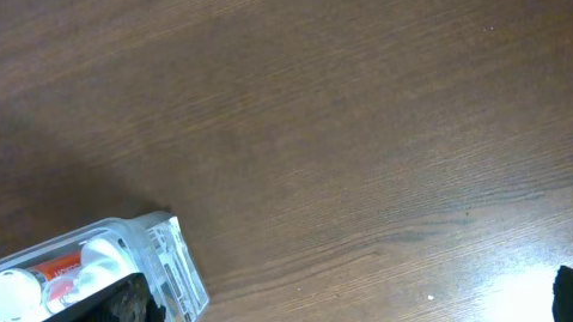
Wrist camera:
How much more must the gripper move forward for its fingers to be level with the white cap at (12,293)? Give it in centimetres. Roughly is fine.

Approx. 12 centimetres

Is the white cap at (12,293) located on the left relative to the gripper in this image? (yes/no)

Yes

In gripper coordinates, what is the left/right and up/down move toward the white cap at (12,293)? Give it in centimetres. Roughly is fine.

Left by 21 centimetres, down by 12 centimetres

